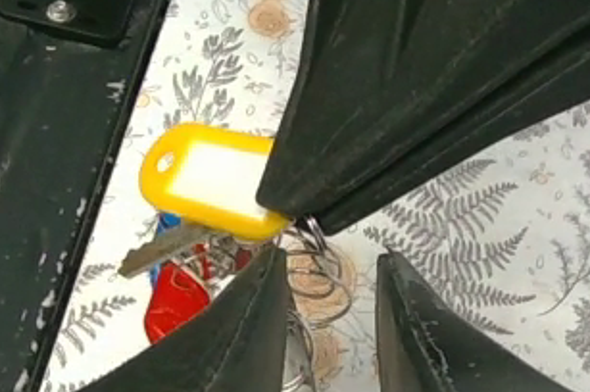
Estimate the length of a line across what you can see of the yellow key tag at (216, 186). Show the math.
Physical size ~ 2.2 cm
Edges: (208, 226), (228, 132)
Apparent size = sqrt((228 - 208)**2 + (226 - 132)**2) = 96 px
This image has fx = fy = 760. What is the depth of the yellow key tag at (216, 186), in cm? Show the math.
Depth = focal length * physical size / apparent size = 760 * 2.2 / 96 = 17.4 cm
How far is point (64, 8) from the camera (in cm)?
42.1
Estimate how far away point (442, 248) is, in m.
0.41
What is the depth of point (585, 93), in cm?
13.6
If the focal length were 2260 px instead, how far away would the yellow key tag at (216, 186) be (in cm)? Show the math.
Depth = focal length * physical size / apparent size = 2260 * 2.2 / 96 = 51.8 cm
